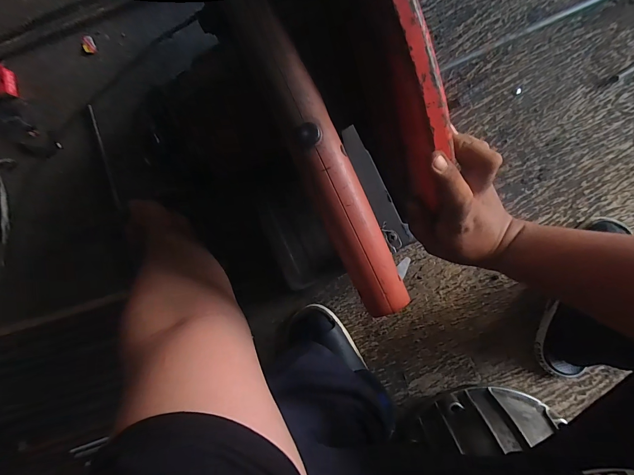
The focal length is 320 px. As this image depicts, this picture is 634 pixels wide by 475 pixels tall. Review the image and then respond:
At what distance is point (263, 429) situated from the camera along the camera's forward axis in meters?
0.199

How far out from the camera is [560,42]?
0.549 metres

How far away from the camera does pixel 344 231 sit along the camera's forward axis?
0.681ft

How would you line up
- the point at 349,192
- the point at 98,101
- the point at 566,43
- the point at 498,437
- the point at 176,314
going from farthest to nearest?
the point at 98,101
the point at 566,43
the point at 498,437
the point at 176,314
the point at 349,192

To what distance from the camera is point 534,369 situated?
56.0 centimetres

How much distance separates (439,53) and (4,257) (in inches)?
36.00

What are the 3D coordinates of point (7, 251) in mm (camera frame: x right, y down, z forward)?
(-612, 27, 636)

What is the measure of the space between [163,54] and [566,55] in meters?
0.742

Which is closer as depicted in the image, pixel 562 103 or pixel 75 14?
pixel 562 103

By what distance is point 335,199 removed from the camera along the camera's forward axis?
202 millimetres

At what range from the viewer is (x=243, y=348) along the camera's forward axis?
0.808 ft

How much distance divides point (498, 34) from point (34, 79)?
0.871 metres

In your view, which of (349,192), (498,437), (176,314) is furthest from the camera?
(498,437)

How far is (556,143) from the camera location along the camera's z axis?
1.819ft

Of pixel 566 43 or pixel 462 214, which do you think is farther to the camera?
pixel 566 43

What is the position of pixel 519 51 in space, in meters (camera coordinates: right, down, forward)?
(0.350, -0.322, 0.557)

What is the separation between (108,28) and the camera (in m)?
0.637

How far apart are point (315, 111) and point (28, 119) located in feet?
2.391

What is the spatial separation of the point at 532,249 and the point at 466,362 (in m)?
0.364

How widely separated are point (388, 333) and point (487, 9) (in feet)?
1.963

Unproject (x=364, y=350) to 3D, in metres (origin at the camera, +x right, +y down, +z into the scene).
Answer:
(0.087, 0.206, 0.587)

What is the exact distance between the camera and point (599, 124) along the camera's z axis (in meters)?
0.545
